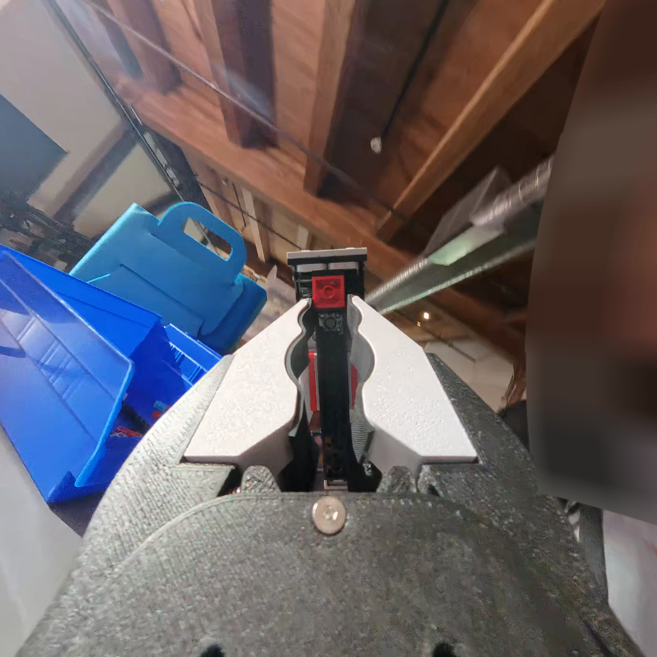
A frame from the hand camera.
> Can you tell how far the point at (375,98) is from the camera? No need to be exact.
2.6 m
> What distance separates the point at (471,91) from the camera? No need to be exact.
2.2 m
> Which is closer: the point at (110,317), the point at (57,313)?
the point at (57,313)
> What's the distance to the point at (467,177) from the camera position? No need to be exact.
2.8 m
